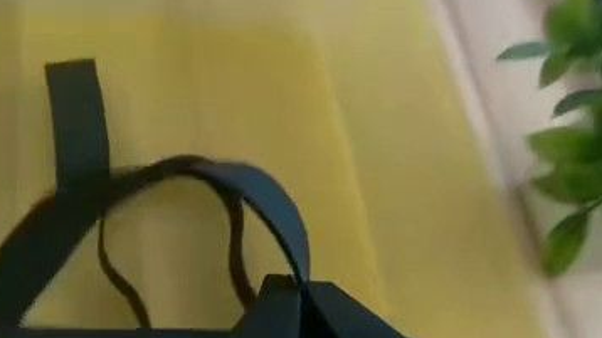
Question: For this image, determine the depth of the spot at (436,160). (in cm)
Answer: 26.3

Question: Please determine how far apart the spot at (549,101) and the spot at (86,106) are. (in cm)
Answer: 24.3

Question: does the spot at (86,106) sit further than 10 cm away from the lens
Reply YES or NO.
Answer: YES

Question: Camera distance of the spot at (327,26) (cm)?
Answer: 27.7

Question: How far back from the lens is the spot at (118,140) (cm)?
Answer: 21.5

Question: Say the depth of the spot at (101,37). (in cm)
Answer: 23.5

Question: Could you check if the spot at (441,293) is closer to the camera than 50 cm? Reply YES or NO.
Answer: YES

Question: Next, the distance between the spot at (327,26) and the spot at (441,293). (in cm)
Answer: 13.9

